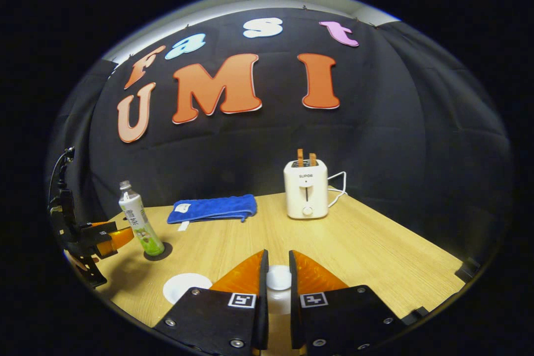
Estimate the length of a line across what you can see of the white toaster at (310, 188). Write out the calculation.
Physical size ≈ 12.2 cm
Opposite edges: (285, 190), (327, 187)
Apparent size = √((327 − 285)² + (190 − 187)²) = 42 px
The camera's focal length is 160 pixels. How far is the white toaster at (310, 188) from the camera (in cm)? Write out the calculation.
Depth = focal length × physical size ÷ apparent size = 160 × 12.2 ÷ 42 = 46.5 cm
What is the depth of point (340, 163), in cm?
69.1
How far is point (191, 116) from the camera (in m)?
0.550
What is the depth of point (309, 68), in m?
0.500
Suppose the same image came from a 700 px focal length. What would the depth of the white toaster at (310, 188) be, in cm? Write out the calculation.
Depth = focal length × physical size ÷ apparent size = 700 × 12.2 ÷ 42 = 203.3 cm
